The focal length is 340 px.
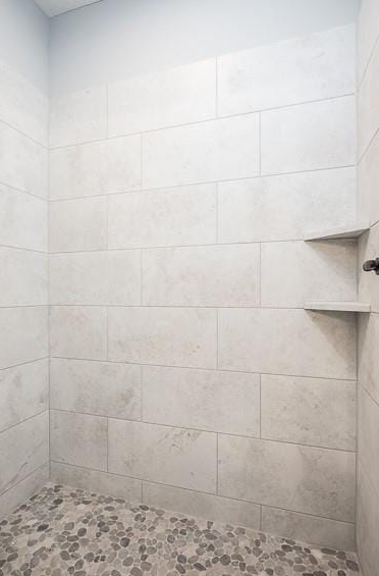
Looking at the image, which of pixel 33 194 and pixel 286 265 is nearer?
pixel 286 265

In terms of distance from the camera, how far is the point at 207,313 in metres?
1.49

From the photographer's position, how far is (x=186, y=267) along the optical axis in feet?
4.96

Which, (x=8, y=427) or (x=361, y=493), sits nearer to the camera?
(x=361, y=493)

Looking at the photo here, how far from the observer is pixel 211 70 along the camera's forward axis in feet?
4.89

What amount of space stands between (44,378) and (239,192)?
1.33 m

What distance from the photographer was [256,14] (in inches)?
56.6

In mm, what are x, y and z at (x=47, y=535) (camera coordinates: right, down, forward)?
(-591, 1028, 1364)

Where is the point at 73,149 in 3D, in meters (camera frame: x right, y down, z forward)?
(-0.59, -0.70, 1.71)

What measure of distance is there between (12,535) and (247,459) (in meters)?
1.03

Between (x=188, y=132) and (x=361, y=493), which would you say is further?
(x=188, y=132)

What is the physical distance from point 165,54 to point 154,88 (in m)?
0.15

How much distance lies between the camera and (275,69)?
4.62 ft

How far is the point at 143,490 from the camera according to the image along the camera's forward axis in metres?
1.58

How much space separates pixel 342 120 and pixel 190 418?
4.52 ft

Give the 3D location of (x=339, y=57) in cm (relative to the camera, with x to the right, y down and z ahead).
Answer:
(58, -89, 134)

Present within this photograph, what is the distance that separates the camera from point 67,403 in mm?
1713

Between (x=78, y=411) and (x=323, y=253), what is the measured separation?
4.52ft

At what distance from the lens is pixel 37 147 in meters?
1.68

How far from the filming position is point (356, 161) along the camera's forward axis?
4.33ft

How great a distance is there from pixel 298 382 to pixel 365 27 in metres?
1.31
